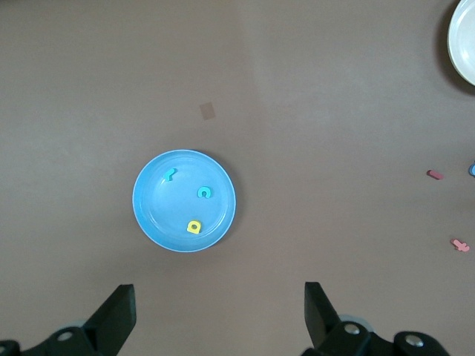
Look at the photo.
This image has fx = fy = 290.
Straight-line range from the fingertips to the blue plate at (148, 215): 0.433 metres.
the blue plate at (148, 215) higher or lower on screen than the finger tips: Higher.
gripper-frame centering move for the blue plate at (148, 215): Left by 0.169 metres, down by 0.040 metres.
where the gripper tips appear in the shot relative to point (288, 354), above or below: Above.
